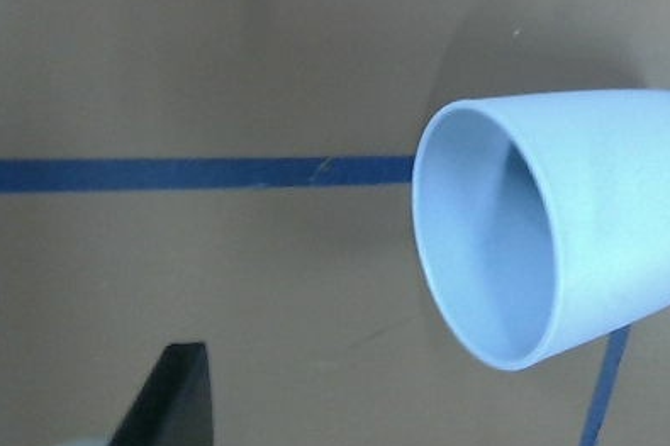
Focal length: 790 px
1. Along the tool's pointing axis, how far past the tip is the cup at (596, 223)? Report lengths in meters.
0.047
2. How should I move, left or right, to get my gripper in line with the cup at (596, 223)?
right
